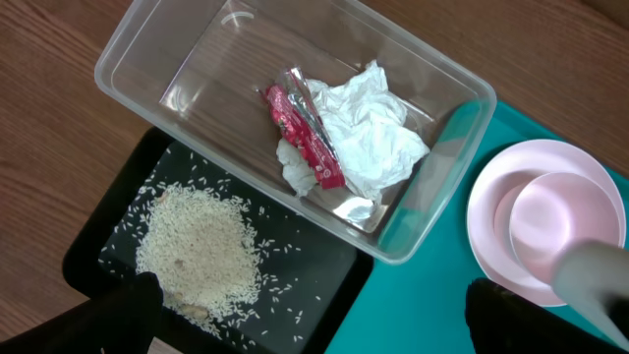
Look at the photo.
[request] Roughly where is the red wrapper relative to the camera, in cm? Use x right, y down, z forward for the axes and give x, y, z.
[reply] (-2.0, -6.1, 32.4)
